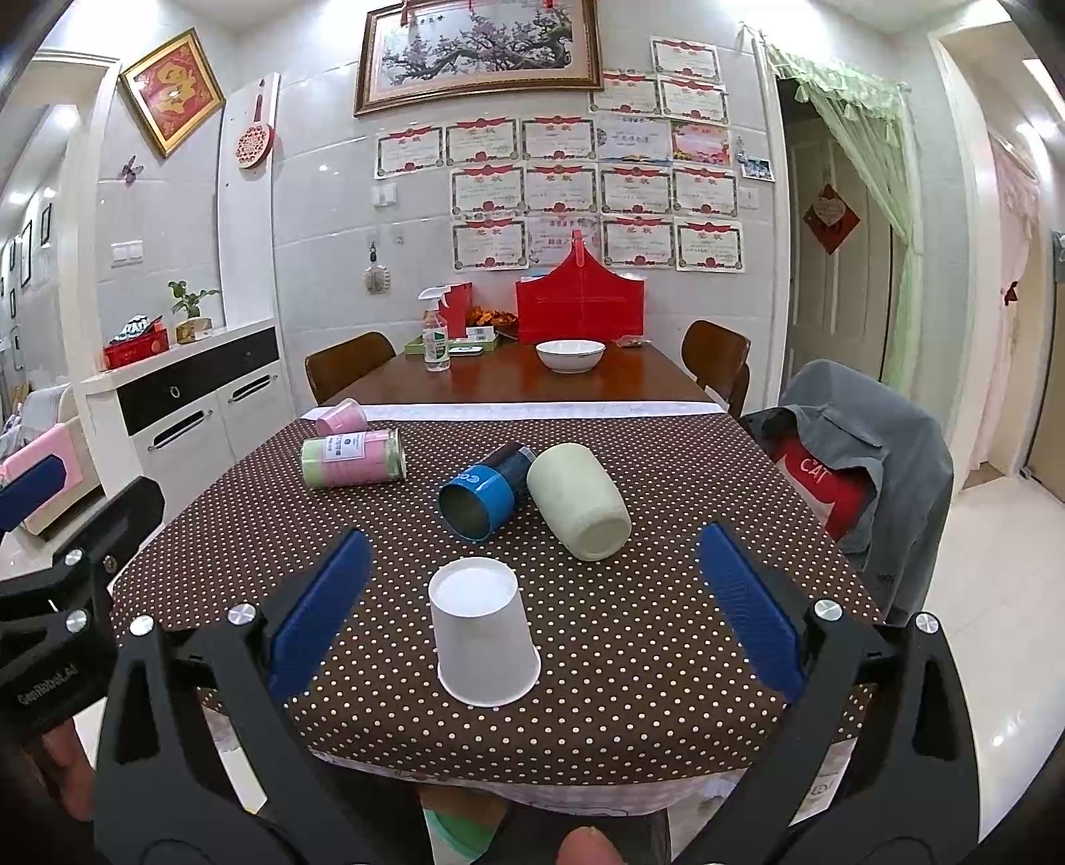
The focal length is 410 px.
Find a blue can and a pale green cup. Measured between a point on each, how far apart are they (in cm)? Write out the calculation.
Blue can: at (483, 491), depth ≈ 37.5 cm
Pale green cup: at (580, 501), depth ≈ 35.0 cm
Gap in the image plane ≈ 8.7 cm
Depth gap = 37.5 - 35.0 = 2.5 cm
Total distance = sqrt(gap in the image plane^2 + depth gap^2) = sqrt(8.7^2 + 2.5^2) = 9.1 cm
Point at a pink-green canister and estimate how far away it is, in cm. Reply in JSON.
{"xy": [351, 458], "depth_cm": 46.7}
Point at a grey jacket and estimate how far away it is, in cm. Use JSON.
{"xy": [859, 453], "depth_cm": 54.3}
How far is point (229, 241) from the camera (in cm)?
137.5
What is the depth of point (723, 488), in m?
0.46
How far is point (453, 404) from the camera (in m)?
0.76
